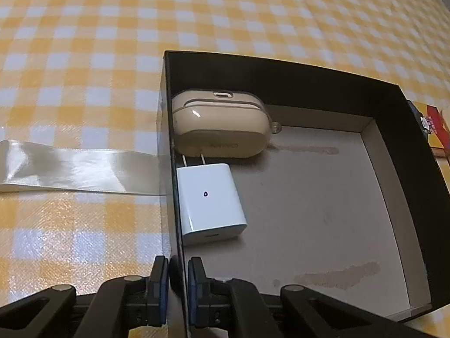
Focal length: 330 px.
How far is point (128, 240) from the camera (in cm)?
20.1
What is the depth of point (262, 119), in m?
0.21
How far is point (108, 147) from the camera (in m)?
0.23
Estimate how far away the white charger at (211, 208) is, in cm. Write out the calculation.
True size ≈ 4.7 cm
Opposite edges: (206, 164), (215, 241)
Apparent size = √((215 − 206)² + (241 − 164)²) = 78 px
Depth = focal length × true size / apparent size = 330 × 4.7 / 78 = 19.9 cm
